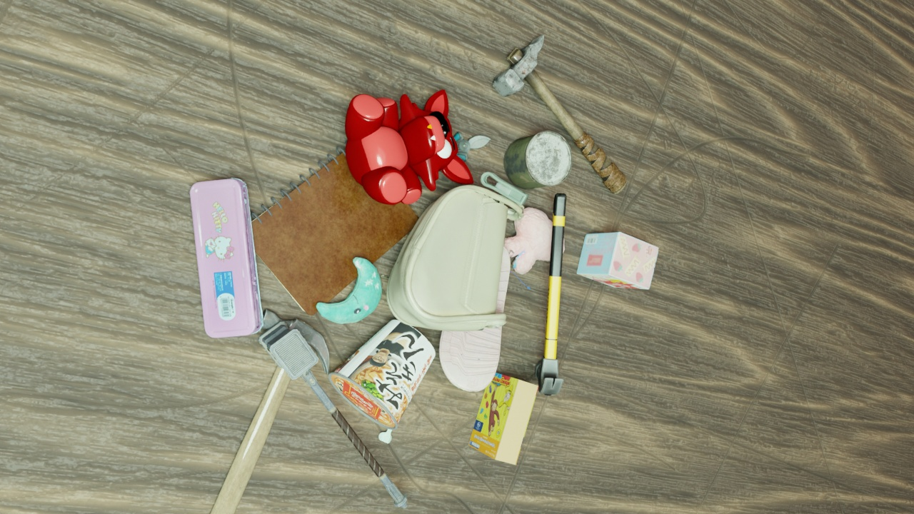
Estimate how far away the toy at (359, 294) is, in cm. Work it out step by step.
Opposite edges: (374, 265), (329, 321)
Actual span: about 10.5 cm
Span in pixels = sqrt((374 - 329)^2 + (321 - 265)^2) = 72 px
Focal length: about 660 px
Depth = focal length * actual span / span in pixels = 660 * 10.5 / 72 = 96.2 cm
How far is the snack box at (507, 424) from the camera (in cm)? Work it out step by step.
Opposite edges: (514, 377), (490, 458)
Actual span: about 13.5 cm
Span in pixels = sqrt((514 - 490)^2 + (458 - 377)^2) = 84 px
Depth = focal length * actual span / span in pixels = 660 * 13.5 / 84 = 106.1 cm
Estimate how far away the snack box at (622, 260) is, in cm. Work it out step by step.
Opposite edges: (581, 250), (654, 268)
Actual span: about 13.3 cm
Span in pixels = sqrt((654 - 581)^2 + (268 - 250)^2) = 75 px
Depth = focal length * actual span / span in pixels = 660 * 13.3 / 75 = 117.0 cm
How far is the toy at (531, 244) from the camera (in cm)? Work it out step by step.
Opposite edges: (527, 206), (527, 273)
Actual span: about 11.1 cm
Span in pixels = 273 - 206 = 67 px
Depth = focal length * actual span / span in pixels = 660 * 11.1 / 67 = 109.3 cm
